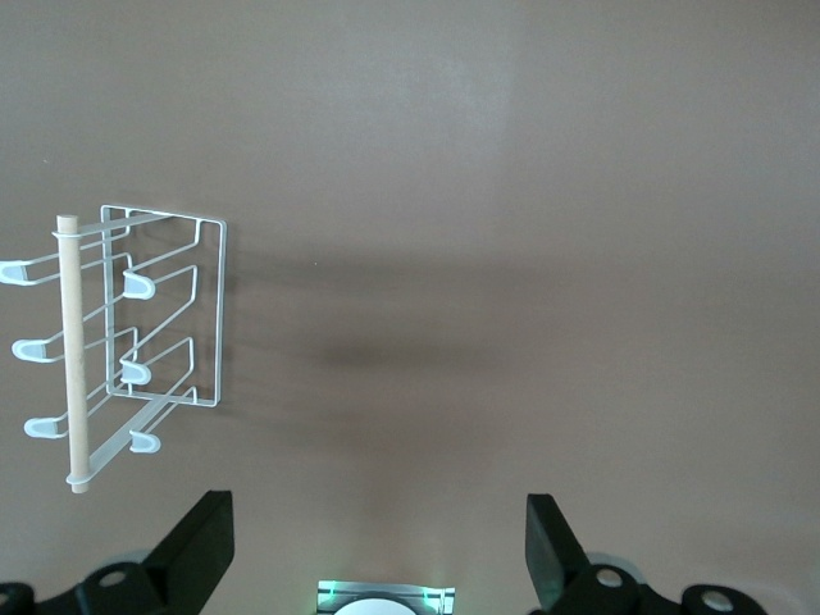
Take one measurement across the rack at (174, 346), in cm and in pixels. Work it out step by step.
Real size ≈ 27.3 cm
Opposite edges: (113, 205), (113, 458)
Apparent size = 458 − 205 = 253 px
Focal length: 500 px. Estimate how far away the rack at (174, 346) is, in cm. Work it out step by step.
Depth = focal length × real size / apparent size = 500 × 27.3 / 253 = 54.0 cm
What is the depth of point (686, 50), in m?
0.508
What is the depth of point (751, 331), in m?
0.597
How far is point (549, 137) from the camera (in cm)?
53.1
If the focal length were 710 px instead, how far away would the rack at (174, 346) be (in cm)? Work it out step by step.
Depth = focal length × real size / apparent size = 710 × 27.3 / 253 = 76.6 cm
